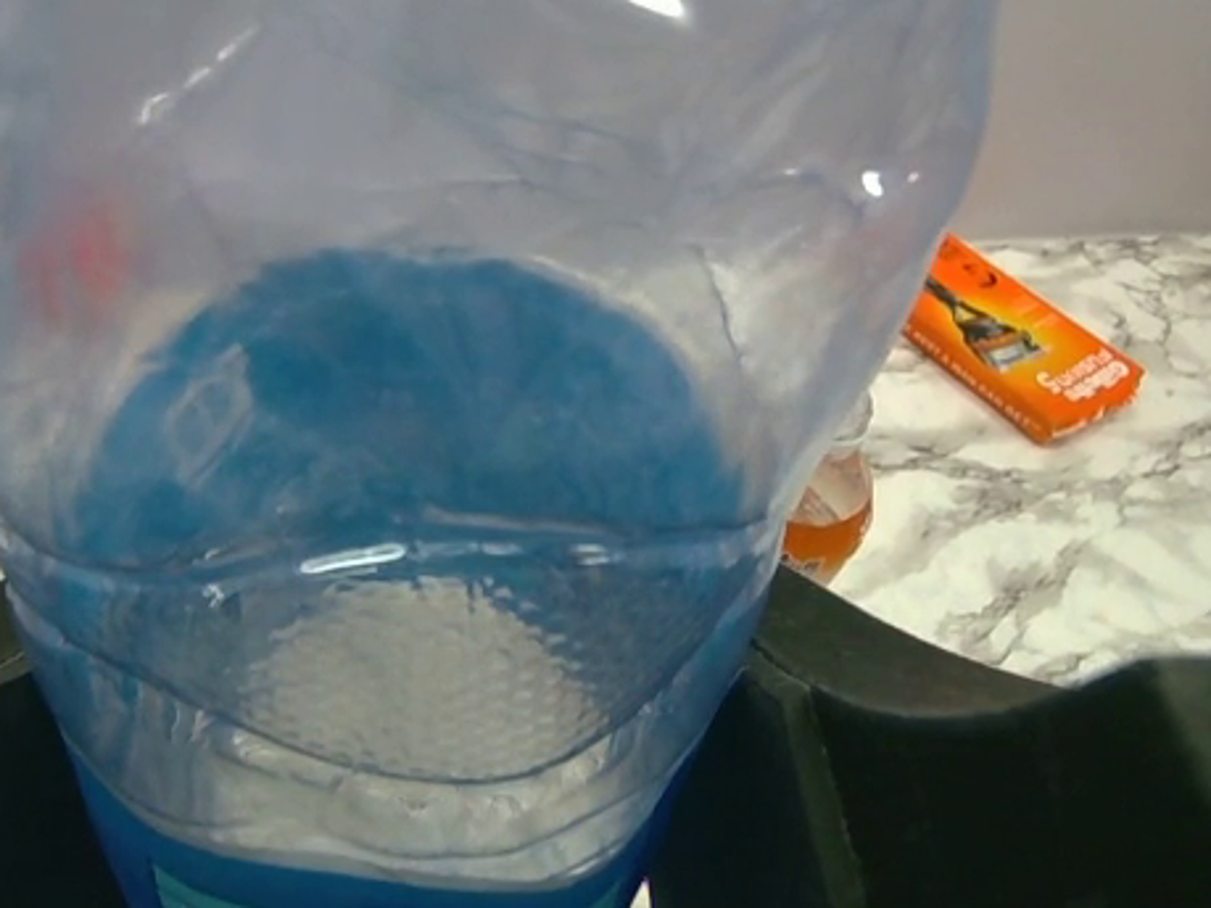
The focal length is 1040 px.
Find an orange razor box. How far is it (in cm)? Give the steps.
Location: (998, 333)
Endpoints: (923, 289), (1103, 414)
Size in pixels = √((1103 − 923)² + (414 − 289)²) = 219 px
Real size ≈ 14.2 cm
Depth = focal length × real size / size in pixels = 1040 × 14.2 / 219 = 67.4 cm
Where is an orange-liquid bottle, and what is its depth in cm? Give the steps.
Location: (835, 516)
Endpoints: (813, 474), (871, 505)
Size in pixels = √((871 − 813)² + (505 − 474)²) = 66 px
Real size ≈ 2.6 cm
Depth = focal length × real size / size in pixels = 1040 × 2.6 / 66 = 41.0 cm
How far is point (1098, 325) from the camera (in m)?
0.764
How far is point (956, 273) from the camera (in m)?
0.762
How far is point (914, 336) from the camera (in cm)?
73.3
